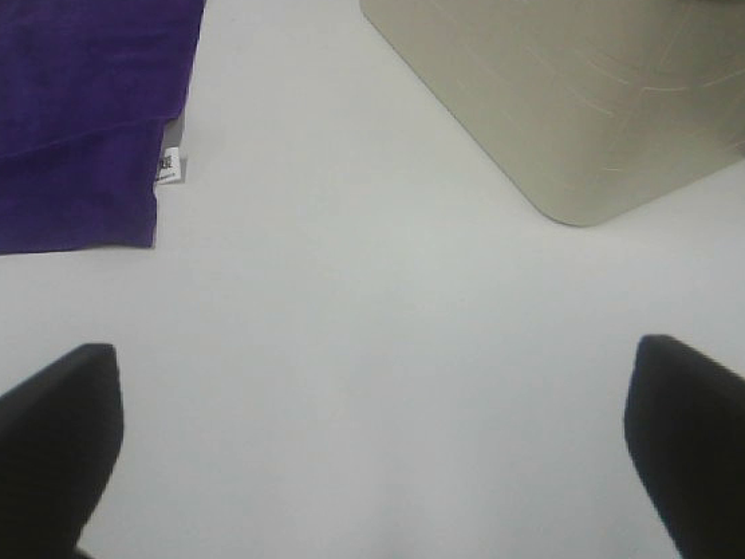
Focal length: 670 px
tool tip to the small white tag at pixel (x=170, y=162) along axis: 35.2 cm.
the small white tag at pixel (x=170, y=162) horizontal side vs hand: Left.
